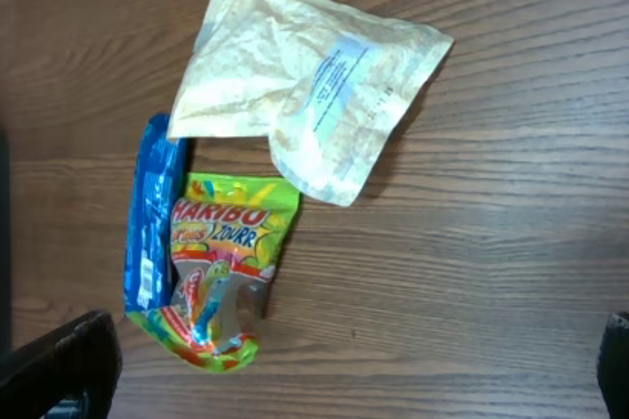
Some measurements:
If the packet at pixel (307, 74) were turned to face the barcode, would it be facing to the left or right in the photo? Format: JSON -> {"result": "left"}
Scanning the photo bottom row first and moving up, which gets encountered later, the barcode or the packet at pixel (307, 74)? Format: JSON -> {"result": "the packet"}
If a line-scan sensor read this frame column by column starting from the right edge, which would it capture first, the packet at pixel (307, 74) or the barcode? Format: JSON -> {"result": "the packet"}
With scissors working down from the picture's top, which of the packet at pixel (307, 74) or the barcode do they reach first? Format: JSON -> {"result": "the packet"}
